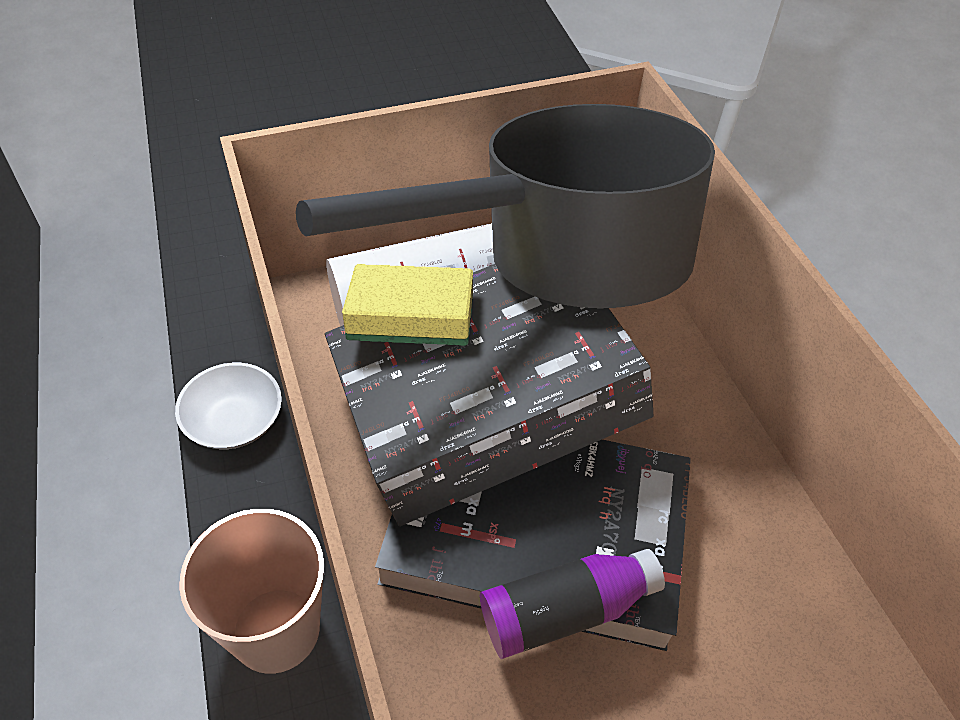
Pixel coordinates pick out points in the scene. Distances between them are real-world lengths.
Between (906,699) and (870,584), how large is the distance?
0.09 metres

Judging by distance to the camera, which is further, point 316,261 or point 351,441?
point 316,261

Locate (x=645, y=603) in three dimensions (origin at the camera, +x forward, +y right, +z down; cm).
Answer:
(61.8, 12.0, 17.6)

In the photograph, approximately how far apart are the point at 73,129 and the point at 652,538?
1.91m

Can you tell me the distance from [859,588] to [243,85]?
2.836 feet

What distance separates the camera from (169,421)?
154.7cm

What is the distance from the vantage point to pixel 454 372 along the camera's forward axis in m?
0.65

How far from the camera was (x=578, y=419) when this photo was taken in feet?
2.08

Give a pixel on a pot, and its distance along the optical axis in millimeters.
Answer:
(564, 223), 603 millimeters

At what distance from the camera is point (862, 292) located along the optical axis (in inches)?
71.44

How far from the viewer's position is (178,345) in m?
0.79

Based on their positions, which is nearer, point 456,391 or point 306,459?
point 306,459

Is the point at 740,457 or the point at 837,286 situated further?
the point at 837,286

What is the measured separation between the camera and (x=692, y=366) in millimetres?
796

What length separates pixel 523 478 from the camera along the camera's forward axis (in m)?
0.68

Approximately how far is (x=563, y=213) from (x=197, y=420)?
36.3cm

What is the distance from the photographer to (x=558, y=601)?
57.0 centimetres

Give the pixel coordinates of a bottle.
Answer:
(567, 599)

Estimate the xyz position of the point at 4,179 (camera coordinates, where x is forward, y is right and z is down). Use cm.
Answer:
(165.0, -91.9, -34.9)
